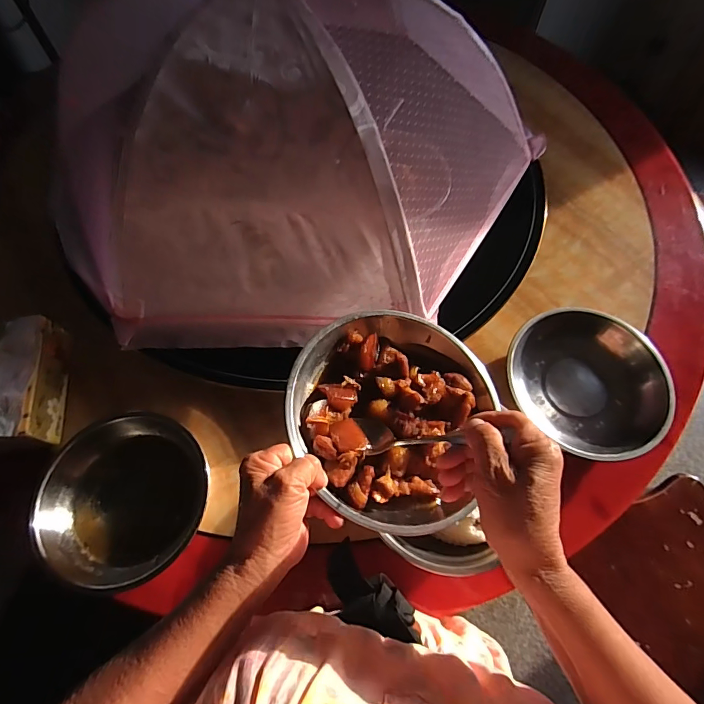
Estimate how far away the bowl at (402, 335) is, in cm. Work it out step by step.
Edge pixels: (397, 310), (397, 536)
Actual size ~ 21.6 cm
Size in pixels = 536 - 310 = 226 px
Focal length ~ 420 px
Distance = focal length * actual size / size in pixels = 420 * 21.6 / 226 = 40.1 cm
